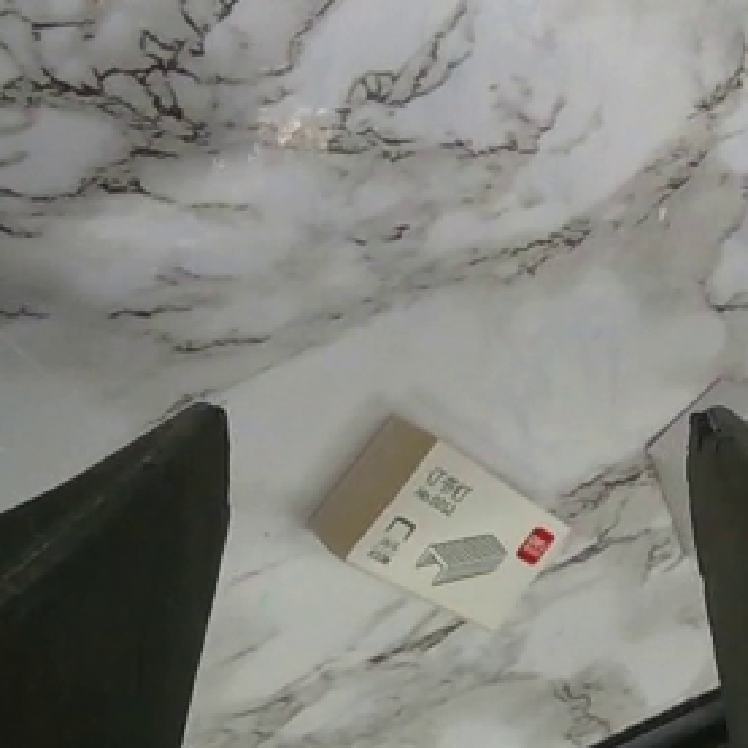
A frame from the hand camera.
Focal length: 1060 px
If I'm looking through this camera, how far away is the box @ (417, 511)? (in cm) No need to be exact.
21 centimeters

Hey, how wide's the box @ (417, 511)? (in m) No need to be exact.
0.03 meters

